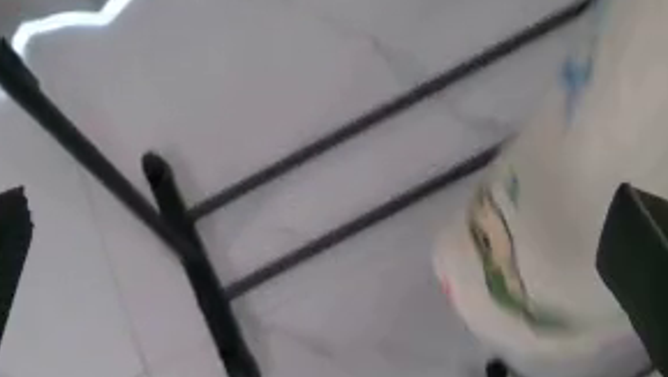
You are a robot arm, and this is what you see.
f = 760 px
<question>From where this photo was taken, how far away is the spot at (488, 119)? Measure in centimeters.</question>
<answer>108.3</answer>
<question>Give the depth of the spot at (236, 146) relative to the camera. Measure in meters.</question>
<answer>1.132</answer>
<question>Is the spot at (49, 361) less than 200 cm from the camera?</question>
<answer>Yes.</answer>
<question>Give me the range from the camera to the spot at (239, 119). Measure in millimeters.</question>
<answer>1152</answer>
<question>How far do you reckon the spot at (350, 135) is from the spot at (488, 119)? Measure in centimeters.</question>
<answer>19.4</answer>
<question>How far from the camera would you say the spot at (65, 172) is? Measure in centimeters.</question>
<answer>115.3</answer>
